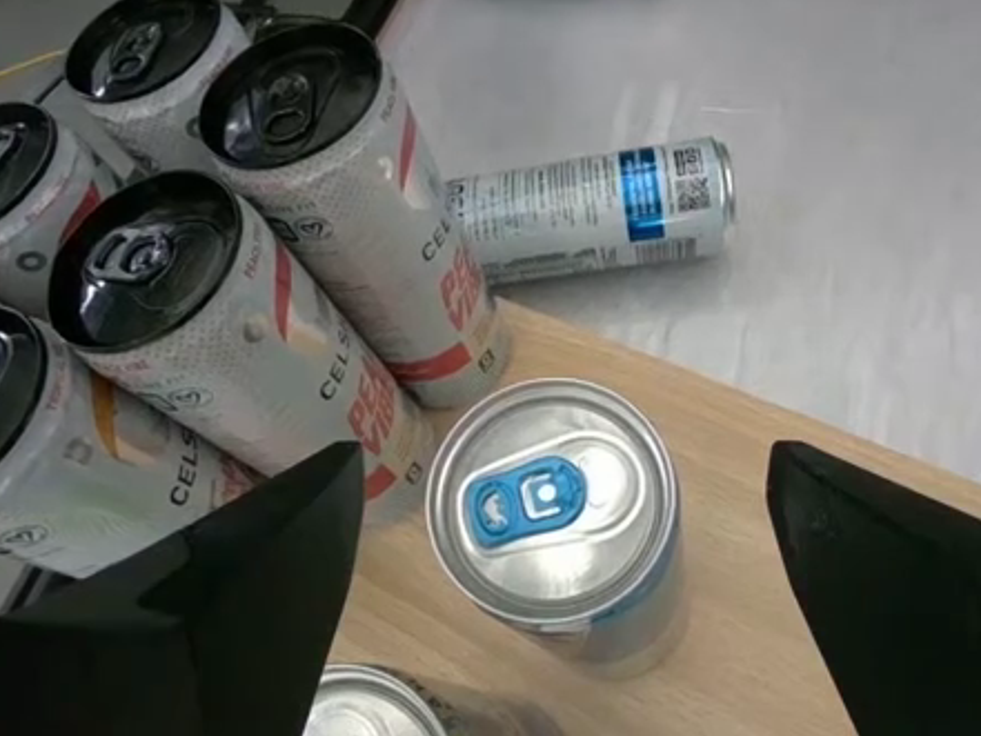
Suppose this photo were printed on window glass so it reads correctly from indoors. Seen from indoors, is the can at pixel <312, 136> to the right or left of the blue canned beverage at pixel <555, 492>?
left

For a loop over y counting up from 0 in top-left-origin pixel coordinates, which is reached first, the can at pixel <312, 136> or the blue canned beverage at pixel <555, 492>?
the can

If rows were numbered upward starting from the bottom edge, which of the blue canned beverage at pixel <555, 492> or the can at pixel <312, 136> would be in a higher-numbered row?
the can

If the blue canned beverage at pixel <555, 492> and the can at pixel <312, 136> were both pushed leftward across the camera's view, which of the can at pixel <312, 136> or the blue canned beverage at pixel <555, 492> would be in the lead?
the can

